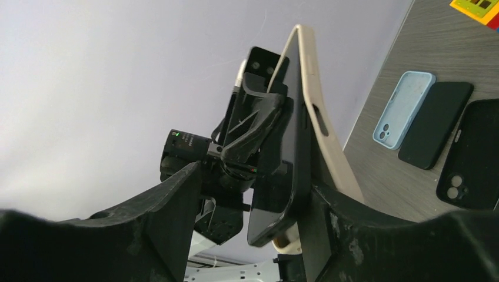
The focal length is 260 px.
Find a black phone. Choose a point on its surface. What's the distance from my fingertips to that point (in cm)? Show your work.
Where the fingertips would meet: at (245, 170), depth ≈ 14.9 cm
Black phone: at (448, 96), depth ≈ 40.4 cm
Forward = object depth - fingertip depth = 40.4 - 14.9 = 25.5 cm
Right of the fingertips ≈ 31.9 cm
Down from the fingertips ≈ -8.9 cm
Total distance = sqrt(forward^2 + right^2 + down^2) = sqrt(25.5^2 + 31.9^2 + (-8.9)^2) = 41.8 cm
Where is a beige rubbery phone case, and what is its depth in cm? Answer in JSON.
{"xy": [331, 150], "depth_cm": 12.0}
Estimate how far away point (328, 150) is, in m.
0.120
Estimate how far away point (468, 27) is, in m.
0.415
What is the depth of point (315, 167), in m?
0.126
